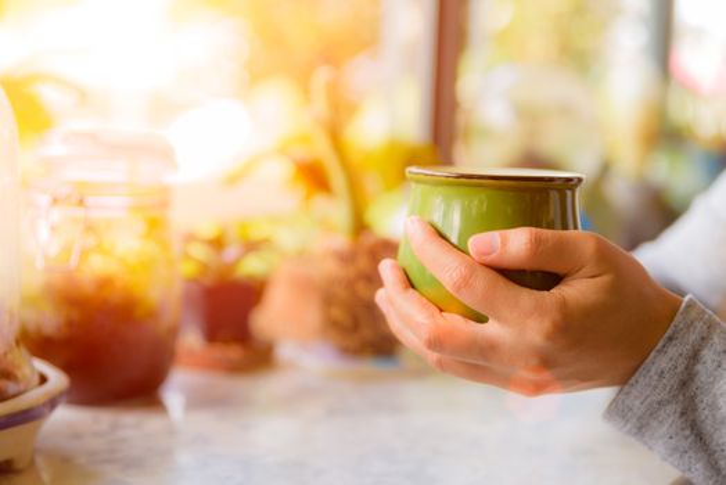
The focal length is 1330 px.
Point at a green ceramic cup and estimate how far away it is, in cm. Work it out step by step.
Location: (487, 214)
Opposite edges: (401, 244), (583, 179)
Apparent size = sqrt((583 - 401)**2 + (244 - 179)**2) = 193 px
Physical size ~ 9.7 cm
Depth = focal length * physical size / apparent size = 1330 * 9.7 / 193 = 66.8 cm
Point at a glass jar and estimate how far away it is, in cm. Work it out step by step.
Location: (101, 263)
Opposite edges: (96, 133), (107, 399)
Apparent size = sqrt((107 - 96)**2 + (399 - 133)**2) = 266 px
Physical size ~ 17.1 cm
Depth = focal length * physical size / apparent size = 1330 * 17.1 / 266 = 85.5 cm
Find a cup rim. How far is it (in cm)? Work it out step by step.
Location: (493, 175)
Opposite edges: (406, 172), (583, 178)
Apparent size = sqrt((583 - 406)**2 + (178 - 172)**2) = 177 px
Physical size ~ 8.9 cm
Depth = focal length * physical size / apparent size = 1330 * 8.9 / 177 = 66.9 cm
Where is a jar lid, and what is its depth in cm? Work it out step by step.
Location: (105, 157)
Opposite edges: (36, 154), (173, 160)
Apparent size = sqrt((173 - 36)**2 + (160 - 154)**2) = 137 px
Physical size ~ 8.8 cm
Depth = focal length * physical size / apparent size = 1330 * 8.8 / 137 = 85.4 cm
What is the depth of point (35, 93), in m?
0.94
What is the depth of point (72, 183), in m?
0.86
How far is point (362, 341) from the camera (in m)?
1.00
